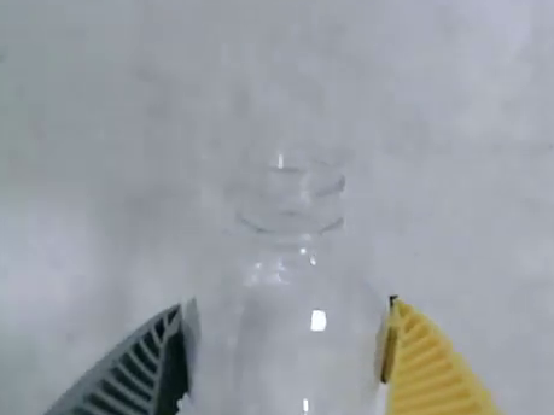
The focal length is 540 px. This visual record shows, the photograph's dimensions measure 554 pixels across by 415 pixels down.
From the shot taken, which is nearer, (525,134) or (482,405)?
(482,405)

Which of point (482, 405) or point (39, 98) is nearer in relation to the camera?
point (482, 405)

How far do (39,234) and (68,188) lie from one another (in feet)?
0.053

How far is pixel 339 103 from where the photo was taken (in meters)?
0.149

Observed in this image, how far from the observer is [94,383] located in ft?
0.325

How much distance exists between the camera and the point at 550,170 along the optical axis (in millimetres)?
153

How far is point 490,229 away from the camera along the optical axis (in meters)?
0.156

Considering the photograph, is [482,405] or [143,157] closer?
[482,405]

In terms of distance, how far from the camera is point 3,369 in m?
0.162

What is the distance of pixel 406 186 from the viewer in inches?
6.04

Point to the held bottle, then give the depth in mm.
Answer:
(291, 206), 147 mm

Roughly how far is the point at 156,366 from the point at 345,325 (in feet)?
0.195

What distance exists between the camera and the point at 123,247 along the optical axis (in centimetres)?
15.6

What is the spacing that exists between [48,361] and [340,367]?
8.8 centimetres

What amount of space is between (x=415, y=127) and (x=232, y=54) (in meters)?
0.053

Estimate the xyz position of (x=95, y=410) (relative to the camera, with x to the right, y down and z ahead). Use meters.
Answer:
(-0.031, 0.035, 0.092)

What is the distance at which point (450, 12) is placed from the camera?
0.145 metres

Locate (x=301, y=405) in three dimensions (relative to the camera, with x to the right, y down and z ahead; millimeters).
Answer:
(7, 54, 147)
